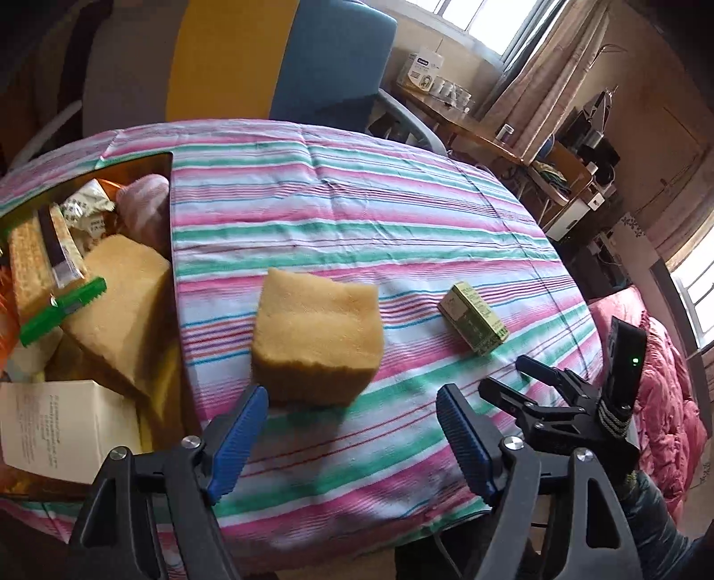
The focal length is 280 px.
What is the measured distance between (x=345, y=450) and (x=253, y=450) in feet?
0.195

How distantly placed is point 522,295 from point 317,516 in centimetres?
36.8

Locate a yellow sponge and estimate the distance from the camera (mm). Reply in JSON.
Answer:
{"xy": [317, 338], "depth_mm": 150}

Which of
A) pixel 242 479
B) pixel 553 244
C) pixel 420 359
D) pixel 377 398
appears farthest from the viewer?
pixel 553 244

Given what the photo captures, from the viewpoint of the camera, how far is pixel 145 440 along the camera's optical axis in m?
0.119

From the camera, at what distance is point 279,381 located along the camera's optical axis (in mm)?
149

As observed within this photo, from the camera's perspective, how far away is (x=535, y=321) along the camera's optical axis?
316 millimetres

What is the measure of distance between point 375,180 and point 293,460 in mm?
356

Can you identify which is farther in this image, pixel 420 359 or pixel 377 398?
pixel 420 359

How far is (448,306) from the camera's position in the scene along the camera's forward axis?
24.7 centimetres

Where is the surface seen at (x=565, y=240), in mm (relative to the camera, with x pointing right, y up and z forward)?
(1859, 620, 1792)

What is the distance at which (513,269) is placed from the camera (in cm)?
37.2

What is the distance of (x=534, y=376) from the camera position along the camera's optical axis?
242 millimetres

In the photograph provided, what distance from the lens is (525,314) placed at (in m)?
0.315

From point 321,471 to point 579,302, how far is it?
585mm

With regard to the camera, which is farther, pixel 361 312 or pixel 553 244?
pixel 553 244

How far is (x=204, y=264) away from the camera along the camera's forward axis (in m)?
0.202

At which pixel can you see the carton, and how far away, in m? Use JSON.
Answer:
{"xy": [473, 319], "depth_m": 0.231}

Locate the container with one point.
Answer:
(134, 161)

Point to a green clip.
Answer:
(61,307)

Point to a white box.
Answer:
[68,429]

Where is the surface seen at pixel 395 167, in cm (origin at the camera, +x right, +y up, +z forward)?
(7.3, 23.9, 40.5)
